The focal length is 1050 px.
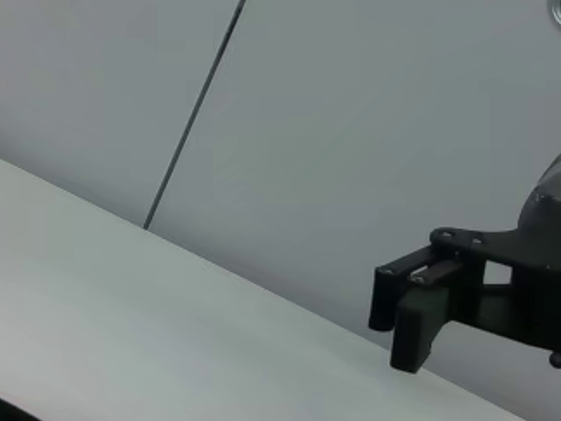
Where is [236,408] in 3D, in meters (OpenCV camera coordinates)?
(-0.026, 0.117, 0.628)

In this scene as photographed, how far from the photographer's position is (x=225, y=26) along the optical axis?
86.8cm

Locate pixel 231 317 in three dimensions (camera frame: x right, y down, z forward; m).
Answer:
(-0.036, 0.079, 0.772)

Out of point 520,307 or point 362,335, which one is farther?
point 362,335

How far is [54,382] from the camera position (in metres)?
0.56

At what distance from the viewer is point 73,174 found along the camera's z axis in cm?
90.6

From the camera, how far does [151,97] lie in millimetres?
887

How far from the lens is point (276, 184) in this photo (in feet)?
2.92

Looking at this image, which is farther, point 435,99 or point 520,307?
point 435,99

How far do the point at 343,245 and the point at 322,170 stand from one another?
0.216ft

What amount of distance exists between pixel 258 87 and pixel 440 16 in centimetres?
15.6

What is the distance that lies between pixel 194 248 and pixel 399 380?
0.697ft

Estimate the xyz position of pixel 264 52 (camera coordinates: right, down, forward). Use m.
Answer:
(-0.013, -0.131, 0.870)

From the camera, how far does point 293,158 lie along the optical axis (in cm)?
88.4

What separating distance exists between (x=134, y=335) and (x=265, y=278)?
253 mm

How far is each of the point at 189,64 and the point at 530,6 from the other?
0.903 ft

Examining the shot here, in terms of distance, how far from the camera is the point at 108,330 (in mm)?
652

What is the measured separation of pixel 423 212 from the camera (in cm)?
88.0

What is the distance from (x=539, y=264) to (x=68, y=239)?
0.46 m

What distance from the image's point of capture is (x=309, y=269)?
899 mm

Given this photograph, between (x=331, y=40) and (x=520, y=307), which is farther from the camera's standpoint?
(x=331, y=40)
